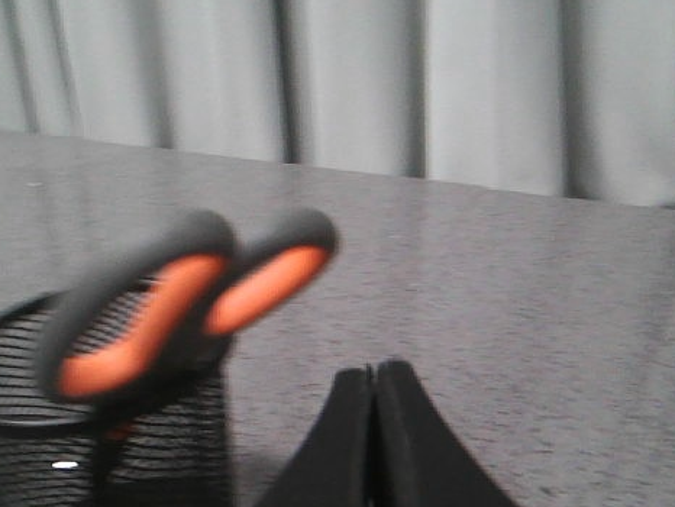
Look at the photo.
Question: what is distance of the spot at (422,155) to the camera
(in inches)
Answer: 27.4

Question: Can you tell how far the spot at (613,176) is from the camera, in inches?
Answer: 25.1

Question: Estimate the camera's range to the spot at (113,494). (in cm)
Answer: 21.6

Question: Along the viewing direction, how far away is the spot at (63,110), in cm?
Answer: 83.8

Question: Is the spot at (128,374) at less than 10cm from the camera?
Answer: no

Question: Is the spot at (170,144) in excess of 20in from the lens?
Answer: yes

